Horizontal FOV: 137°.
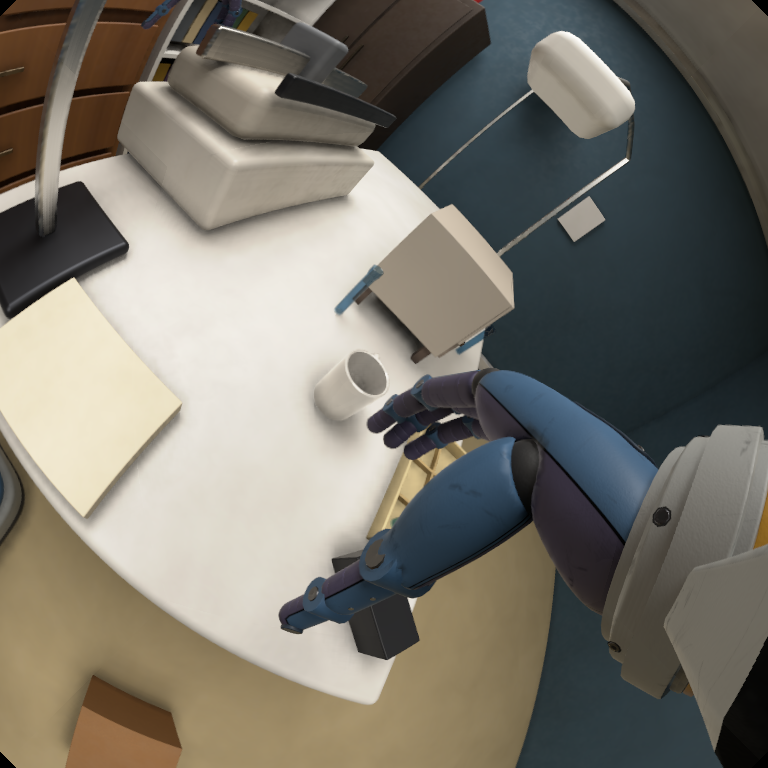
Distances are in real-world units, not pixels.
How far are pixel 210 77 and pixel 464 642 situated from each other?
7.081 ft

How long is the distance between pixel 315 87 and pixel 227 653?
4.549 feet

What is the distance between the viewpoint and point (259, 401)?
0.38 m

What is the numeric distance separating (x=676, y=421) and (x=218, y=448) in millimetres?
3351

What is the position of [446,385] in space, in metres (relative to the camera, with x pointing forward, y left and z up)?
(0.157, -0.031, -0.001)

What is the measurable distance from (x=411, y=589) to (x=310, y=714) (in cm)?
127.0

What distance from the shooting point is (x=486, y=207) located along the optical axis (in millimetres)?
1940

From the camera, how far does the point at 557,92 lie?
43.5 cm

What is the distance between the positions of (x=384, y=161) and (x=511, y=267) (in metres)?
1.25

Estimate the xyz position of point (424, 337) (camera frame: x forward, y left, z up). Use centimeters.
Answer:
(58.7, -7.5, 8.6)

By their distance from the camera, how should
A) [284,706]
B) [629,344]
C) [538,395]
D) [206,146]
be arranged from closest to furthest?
[538,395]
[206,146]
[284,706]
[629,344]

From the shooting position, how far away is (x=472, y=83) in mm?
1412

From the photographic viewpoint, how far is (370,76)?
1.13 m

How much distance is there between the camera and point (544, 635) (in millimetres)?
1643

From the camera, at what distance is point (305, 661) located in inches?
9.83

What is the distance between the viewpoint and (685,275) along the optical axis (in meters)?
1.55

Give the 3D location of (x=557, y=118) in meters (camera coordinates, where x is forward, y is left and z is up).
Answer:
(1.367, -1.138, 1.742)

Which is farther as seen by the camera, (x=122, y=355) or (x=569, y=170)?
(x=569, y=170)

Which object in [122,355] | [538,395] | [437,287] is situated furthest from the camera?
[437,287]

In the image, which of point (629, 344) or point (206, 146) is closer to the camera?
point (206, 146)

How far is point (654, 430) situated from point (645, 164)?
2.27 m

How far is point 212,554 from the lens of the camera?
0.26 metres

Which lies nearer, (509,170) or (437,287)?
(437,287)
